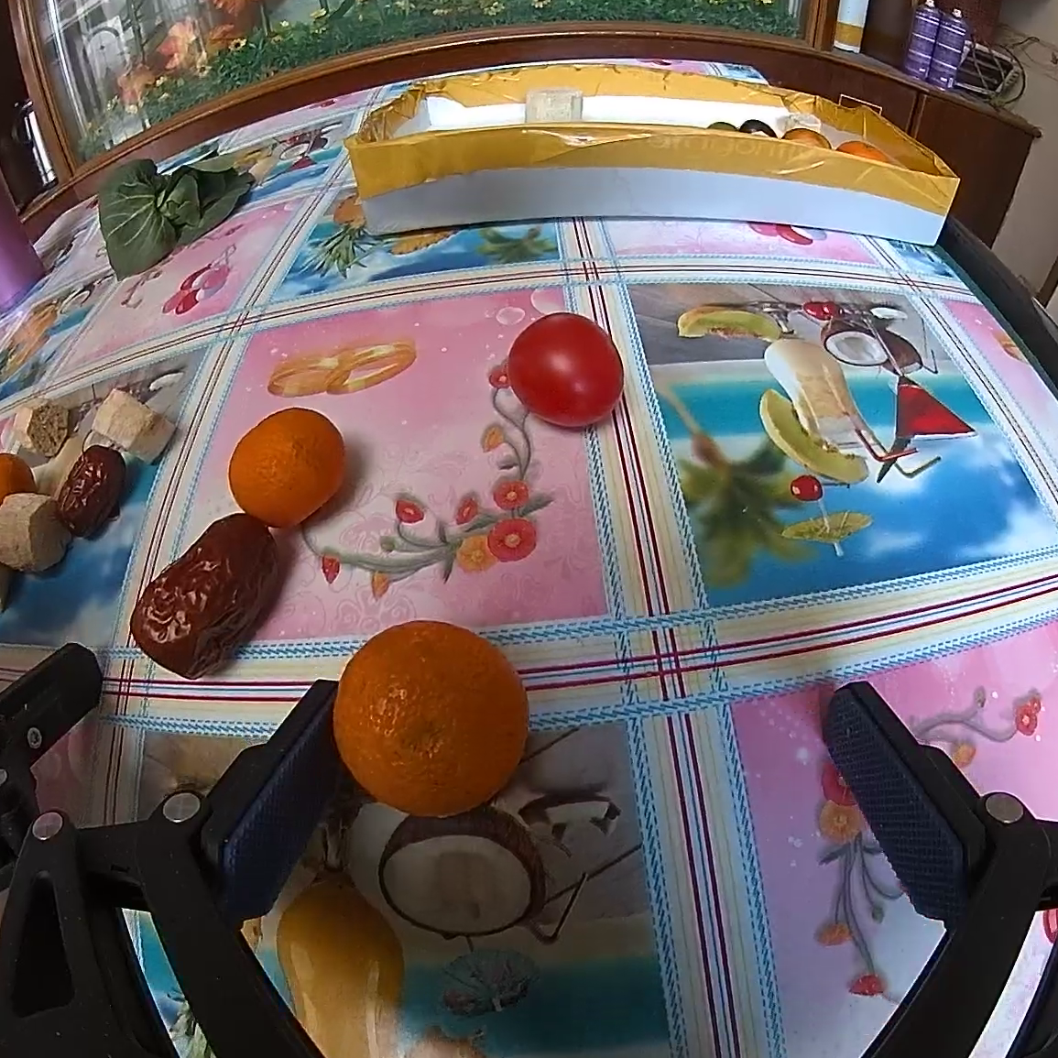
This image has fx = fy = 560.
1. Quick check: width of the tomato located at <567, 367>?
about 0.032 m
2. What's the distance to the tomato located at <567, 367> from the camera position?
about 0.140 m
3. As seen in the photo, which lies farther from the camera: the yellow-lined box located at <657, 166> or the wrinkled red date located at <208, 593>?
the yellow-lined box
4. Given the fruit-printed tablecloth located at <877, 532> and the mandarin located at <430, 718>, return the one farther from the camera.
the fruit-printed tablecloth
